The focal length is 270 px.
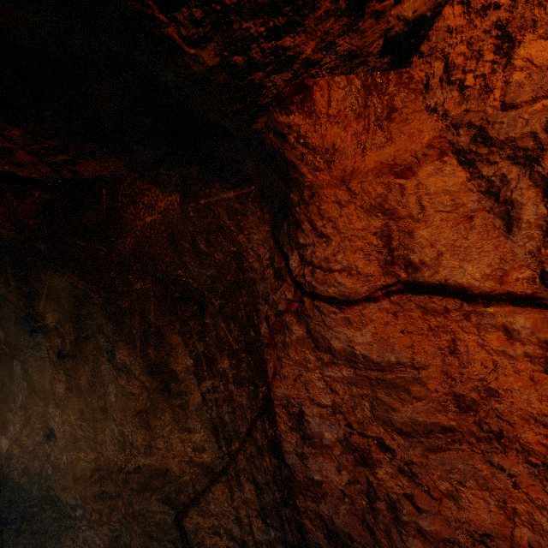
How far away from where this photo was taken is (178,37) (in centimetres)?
103

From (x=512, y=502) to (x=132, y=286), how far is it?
2507mm

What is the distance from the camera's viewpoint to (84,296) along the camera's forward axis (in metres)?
2.27

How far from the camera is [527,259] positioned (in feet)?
3.73

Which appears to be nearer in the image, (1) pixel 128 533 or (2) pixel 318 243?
(2) pixel 318 243

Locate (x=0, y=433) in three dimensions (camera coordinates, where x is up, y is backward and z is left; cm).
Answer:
(-189, -324, 323)

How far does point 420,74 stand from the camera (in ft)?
4.50

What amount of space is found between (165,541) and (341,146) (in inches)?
124

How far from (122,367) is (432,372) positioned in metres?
2.32

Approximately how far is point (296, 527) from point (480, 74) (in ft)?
8.50

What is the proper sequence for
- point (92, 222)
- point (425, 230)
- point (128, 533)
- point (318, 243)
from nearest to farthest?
point (425, 230) < point (318, 243) < point (92, 222) < point (128, 533)

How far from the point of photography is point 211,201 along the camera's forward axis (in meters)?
2.00

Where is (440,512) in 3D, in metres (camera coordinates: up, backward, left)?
(-1.06, -1.22, -0.74)

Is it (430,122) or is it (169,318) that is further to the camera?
(169,318)

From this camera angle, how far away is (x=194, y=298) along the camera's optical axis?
224cm

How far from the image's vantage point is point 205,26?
1.02 metres

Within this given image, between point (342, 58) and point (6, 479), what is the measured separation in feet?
20.5

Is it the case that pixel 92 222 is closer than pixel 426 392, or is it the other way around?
pixel 426 392

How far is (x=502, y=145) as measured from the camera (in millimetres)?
1216

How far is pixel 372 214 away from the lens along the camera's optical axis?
1461 millimetres

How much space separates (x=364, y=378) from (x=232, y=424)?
3.77 ft

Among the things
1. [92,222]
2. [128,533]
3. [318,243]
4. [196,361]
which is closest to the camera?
[318,243]

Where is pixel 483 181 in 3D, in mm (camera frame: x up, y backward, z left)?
(436, -1285, -982)
